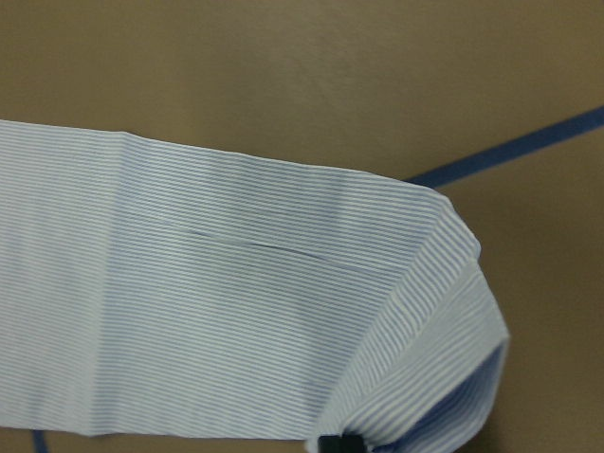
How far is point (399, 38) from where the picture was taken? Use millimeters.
245mm

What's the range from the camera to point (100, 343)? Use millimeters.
268mm

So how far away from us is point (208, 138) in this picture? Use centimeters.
26.4cm

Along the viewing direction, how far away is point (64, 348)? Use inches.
10.8in

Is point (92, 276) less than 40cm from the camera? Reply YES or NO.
YES

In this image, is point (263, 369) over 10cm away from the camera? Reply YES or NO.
YES

